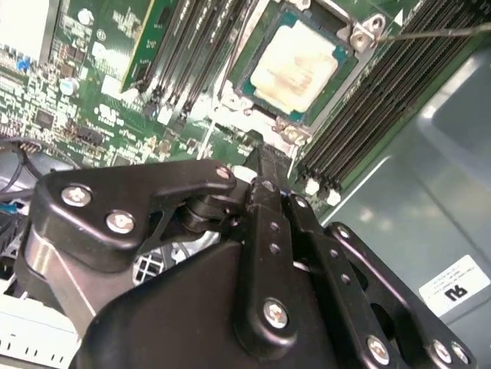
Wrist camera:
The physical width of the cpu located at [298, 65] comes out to four centimetres.
